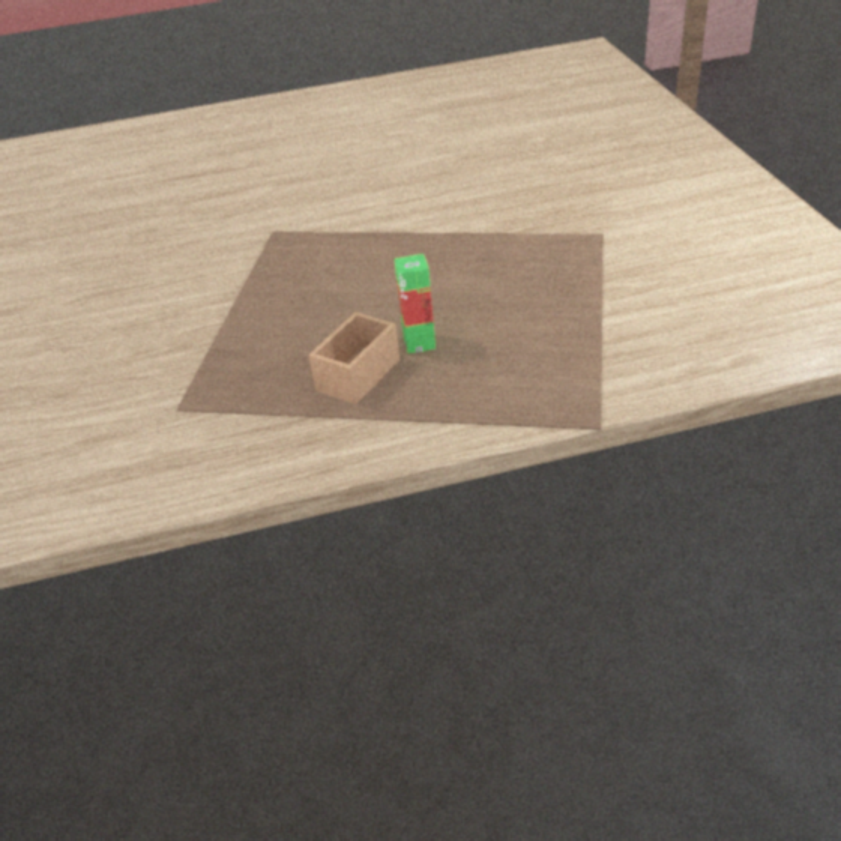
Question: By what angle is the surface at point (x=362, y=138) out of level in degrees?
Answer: 0

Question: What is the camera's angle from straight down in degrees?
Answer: 49

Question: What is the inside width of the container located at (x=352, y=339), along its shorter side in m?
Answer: 0.04

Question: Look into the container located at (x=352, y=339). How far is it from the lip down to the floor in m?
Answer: 0.04

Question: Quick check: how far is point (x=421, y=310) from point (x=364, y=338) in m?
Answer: 0.07

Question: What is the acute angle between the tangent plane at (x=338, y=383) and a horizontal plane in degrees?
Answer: 90

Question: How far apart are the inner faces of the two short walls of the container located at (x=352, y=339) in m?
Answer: 0.07

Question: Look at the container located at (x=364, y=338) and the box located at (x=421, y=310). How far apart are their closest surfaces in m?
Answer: 0.01

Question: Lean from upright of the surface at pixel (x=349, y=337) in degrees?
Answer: 0

